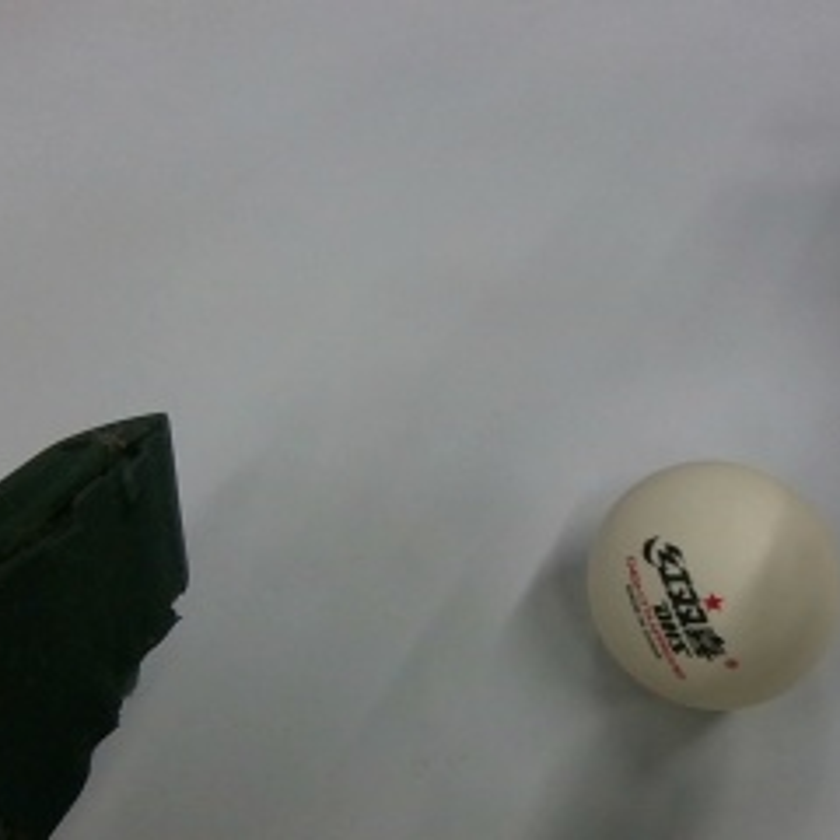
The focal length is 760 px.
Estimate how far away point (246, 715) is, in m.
0.130
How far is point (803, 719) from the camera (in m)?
0.133
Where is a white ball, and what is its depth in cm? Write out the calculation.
Pixel: (715, 572)
Opposite edges: (624, 495), (802, 673)
Apparent span = √((802 − 624)² + (673 − 495)²) = 252 px
Real span ≈ 3.6 cm
Depth = focal length × real span ÷ apparent span = 760 × 3.6 ÷ 252 = 10.9 cm
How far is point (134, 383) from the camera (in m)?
0.173
